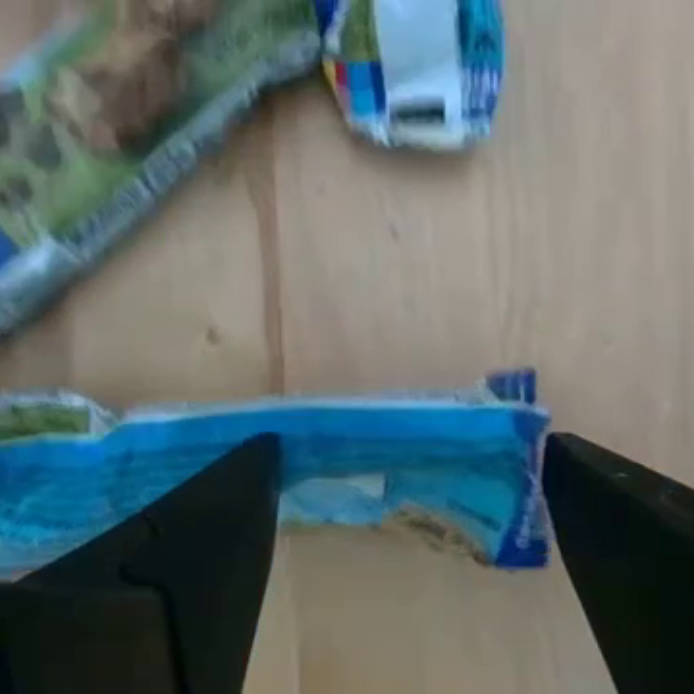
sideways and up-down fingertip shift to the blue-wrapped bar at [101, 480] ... 5.5 centimeters to the left and 0.5 centimeters down.
